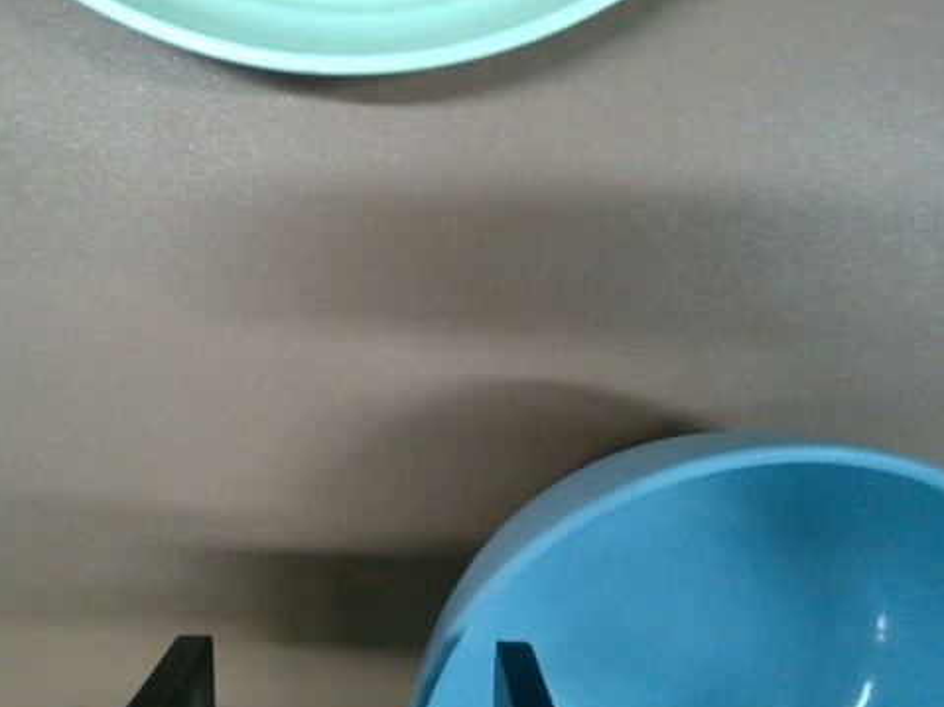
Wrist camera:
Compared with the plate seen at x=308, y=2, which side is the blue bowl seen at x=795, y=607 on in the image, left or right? right
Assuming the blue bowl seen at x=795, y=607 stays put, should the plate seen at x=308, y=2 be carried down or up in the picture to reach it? down
